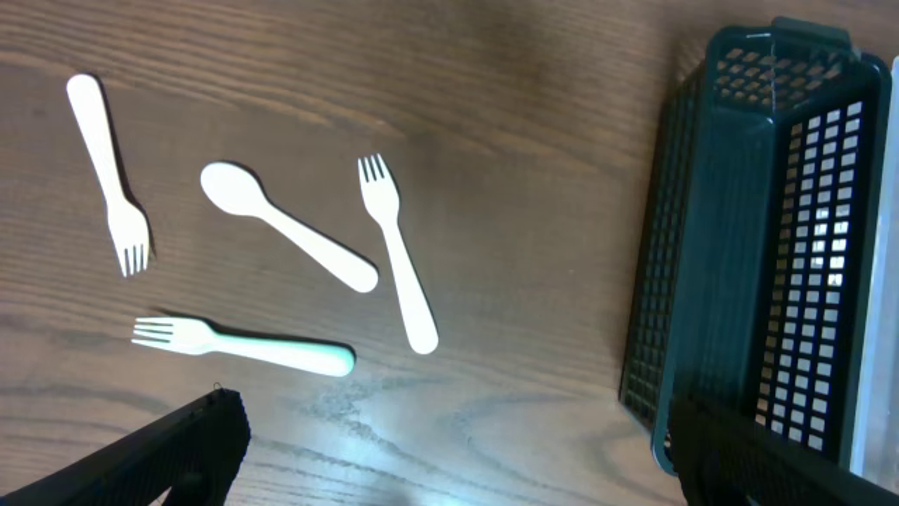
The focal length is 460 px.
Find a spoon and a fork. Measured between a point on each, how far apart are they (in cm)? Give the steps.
Spoon: pixel (232, 189), depth: about 35.1 cm
Fork: pixel (129, 229), depth: about 34.5 cm
Offset in the image plane: about 8.2 cm
Depth offset = 35.1 - 34.5 = 0.6 cm
Distance = sqrt(offset in the image plane^2 + depth offset^2) = sqrt(8.2^2 + 0.6^2) = 8.2 cm
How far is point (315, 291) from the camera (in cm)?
35.3
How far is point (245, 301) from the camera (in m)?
0.349
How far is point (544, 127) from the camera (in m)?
0.374
